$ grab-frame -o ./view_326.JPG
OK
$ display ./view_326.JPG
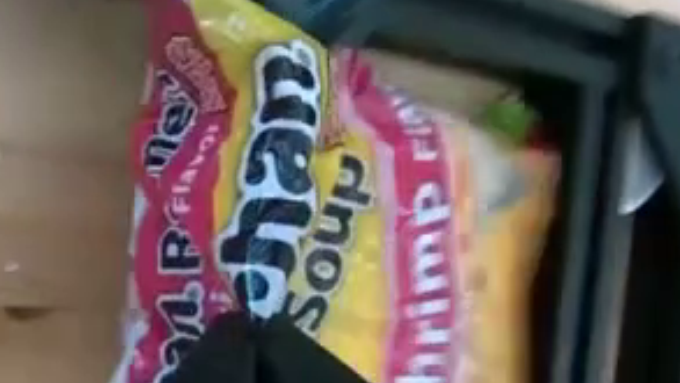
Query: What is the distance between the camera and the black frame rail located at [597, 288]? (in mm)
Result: Around 228 millimetres
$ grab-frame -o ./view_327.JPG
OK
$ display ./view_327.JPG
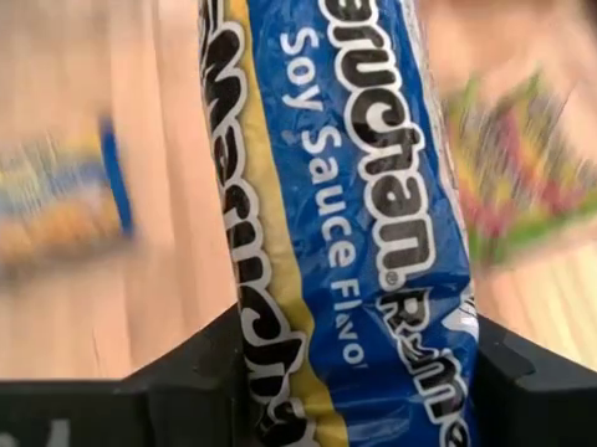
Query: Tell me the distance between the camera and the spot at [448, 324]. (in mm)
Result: Around 61 millimetres
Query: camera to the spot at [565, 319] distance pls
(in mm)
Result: Around 365 millimetres
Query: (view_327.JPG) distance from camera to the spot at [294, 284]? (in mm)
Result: Around 61 millimetres
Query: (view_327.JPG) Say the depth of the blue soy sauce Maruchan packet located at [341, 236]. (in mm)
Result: Around 60 millimetres
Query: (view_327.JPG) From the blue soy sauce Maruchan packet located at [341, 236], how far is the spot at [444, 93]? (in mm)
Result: Around 435 millimetres
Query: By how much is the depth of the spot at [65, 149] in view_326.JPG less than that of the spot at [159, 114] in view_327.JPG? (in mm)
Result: 256 millimetres
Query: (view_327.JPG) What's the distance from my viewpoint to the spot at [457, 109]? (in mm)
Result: Around 342 millimetres
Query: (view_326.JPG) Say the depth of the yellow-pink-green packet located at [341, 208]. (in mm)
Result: Around 151 millimetres
